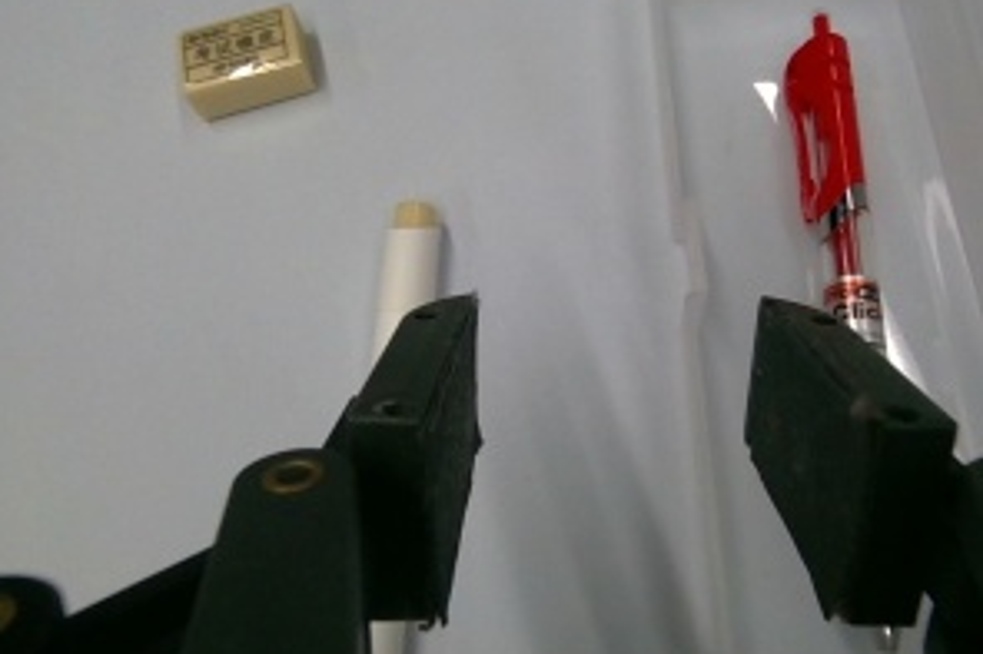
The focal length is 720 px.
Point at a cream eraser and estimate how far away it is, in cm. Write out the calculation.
Location: (244, 54)
Opposite edges: (184, 79), (302, 46)
Size in pixels = √((302 - 184)² + (79 - 46)²) = 123 px
True size ≈ 3.2 cm
Distance from the camera = focal length · true size / size in pixels = 720 · 3.2 / 123 = 18.7 cm
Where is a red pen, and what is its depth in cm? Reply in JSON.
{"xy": [821, 101], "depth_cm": 17.4}
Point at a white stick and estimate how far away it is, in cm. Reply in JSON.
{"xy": [413, 234], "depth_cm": 16.8}
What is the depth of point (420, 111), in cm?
19.5
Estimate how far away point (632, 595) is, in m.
0.15
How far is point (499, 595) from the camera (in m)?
0.15
